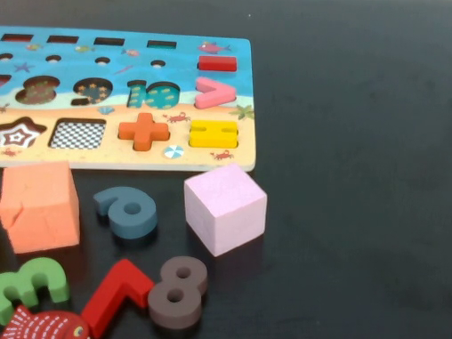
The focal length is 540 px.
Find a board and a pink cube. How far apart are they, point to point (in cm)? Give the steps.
Board: at (233, 100), depth ≈ 36.8 cm
Pink cube: at (224, 207), depth ≈ 25.8 cm
Difference in the image plane ≈ 6.6 cm
Depth difference = 36.8 − 25.8 = 11.0 cm
Straight-line distance = √(difference in the image plane² + depth difference²) = √(6.6² + 11.0²) = 12.8 cm
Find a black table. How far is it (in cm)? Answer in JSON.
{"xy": [400, 127], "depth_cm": 37.1}
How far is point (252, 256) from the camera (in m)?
0.276
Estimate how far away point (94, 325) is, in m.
0.230
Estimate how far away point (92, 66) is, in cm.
38.2
